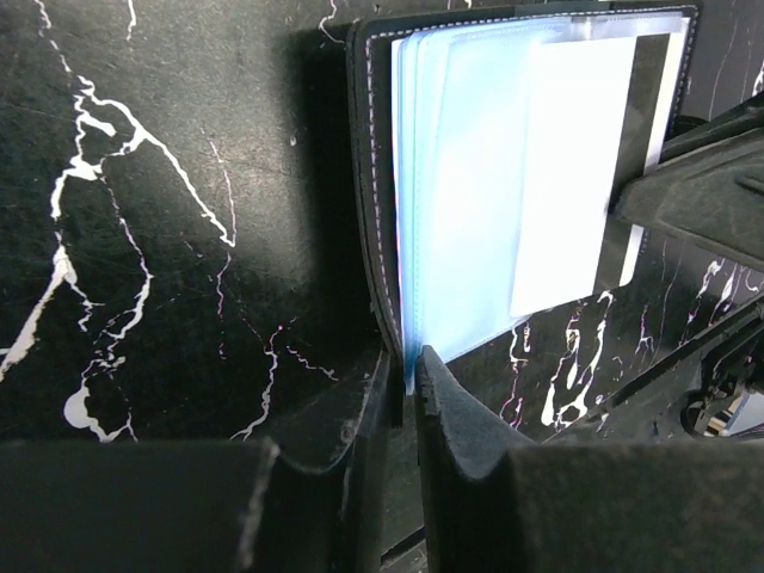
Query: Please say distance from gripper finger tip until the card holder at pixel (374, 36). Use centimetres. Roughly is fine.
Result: 8 cm
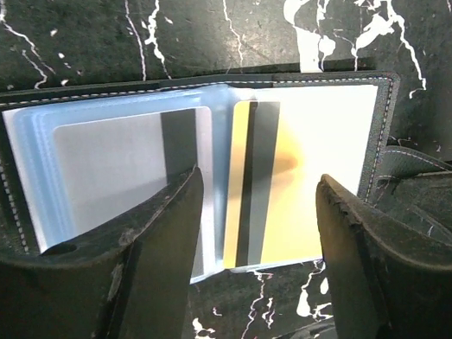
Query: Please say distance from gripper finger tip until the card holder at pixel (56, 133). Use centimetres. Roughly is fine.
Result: 7 cm
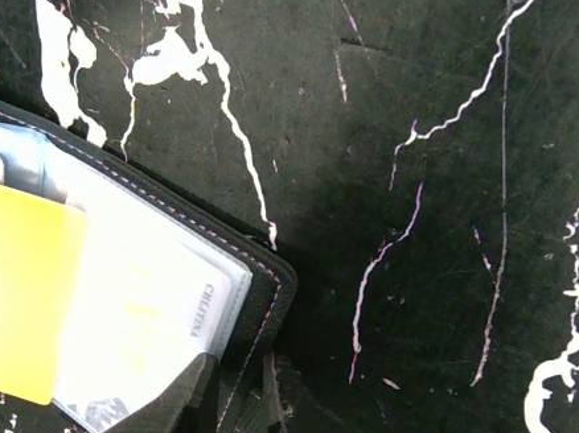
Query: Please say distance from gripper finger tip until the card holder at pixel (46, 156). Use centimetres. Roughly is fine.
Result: 7 cm
